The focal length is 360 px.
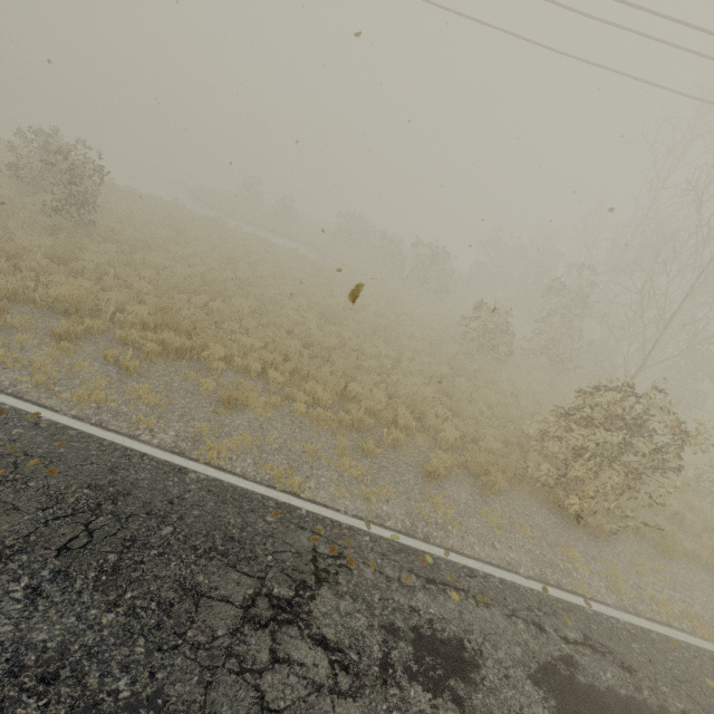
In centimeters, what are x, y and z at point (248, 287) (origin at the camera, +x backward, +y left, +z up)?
(-1386, 422, 271)

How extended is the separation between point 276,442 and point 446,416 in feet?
18.9

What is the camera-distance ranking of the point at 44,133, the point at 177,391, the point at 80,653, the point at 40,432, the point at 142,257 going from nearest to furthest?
the point at 80,653, the point at 40,432, the point at 177,391, the point at 142,257, the point at 44,133

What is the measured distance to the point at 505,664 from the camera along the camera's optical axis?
4.61m

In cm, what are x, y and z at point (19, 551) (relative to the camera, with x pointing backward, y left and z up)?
(-394, 372, -215)

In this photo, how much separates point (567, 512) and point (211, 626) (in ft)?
25.6

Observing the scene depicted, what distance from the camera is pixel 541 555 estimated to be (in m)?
6.86

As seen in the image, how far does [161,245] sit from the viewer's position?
14039mm

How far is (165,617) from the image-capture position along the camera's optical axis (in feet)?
12.6

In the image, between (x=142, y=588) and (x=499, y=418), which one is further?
(x=499, y=418)

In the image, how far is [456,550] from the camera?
20.4 ft

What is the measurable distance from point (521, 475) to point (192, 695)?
309 inches

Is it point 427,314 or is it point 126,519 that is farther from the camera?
point 427,314

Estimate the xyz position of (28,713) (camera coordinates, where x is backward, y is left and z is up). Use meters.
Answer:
(-2.96, 2.72, -2.96)

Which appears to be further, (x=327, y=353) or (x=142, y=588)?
(x=327, y=353)

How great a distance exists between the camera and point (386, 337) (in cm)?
1439

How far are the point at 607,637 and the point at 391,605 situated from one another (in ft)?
11.9

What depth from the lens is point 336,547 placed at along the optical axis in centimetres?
532

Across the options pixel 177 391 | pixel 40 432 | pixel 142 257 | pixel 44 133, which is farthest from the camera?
pixel 44 133

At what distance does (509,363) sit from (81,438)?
16197mm

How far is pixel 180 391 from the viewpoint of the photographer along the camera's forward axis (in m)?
7.59

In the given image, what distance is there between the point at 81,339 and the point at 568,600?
10.9 m
